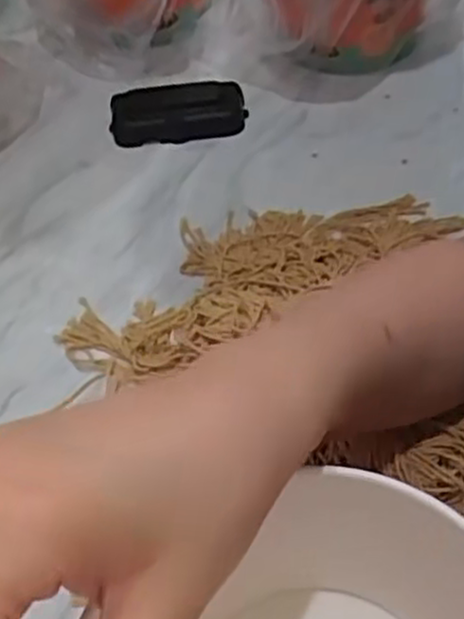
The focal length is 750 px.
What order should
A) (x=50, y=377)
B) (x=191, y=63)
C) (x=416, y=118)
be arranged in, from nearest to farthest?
(x=50, y=377) < (x=416, y=118) < (x=191, y=63)

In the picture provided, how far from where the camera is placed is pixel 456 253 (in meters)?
0.383

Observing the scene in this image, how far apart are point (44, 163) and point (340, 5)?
0.260 meters

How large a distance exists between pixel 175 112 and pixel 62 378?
0.810ft

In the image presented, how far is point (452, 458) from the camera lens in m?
0.373

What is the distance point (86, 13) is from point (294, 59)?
185 mm

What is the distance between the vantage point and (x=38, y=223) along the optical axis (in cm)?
59.2

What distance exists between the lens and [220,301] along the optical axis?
487 millimetres

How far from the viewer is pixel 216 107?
631 mm

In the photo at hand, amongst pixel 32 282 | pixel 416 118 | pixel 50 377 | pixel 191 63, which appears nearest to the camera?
pixel 50 377

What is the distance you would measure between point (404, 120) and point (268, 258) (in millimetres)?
200

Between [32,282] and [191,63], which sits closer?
[32,282]

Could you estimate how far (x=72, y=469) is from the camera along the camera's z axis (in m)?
0.189

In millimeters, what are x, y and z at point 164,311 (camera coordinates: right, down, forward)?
(-45, 3, 518)

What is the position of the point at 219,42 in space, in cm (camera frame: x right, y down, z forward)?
(-0.8, -22.6, 67.9)

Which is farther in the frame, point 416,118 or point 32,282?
point 416,118

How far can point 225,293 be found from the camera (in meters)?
0.493

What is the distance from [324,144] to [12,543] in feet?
1.607

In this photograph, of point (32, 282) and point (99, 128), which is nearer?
point (32, 282)

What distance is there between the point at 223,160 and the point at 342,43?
0.460ft

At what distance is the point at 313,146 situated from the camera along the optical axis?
0.610 metres

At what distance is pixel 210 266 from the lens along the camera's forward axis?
537 millimetres

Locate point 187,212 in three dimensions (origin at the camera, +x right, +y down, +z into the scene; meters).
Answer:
(-0.031, -0.071, 0.584)
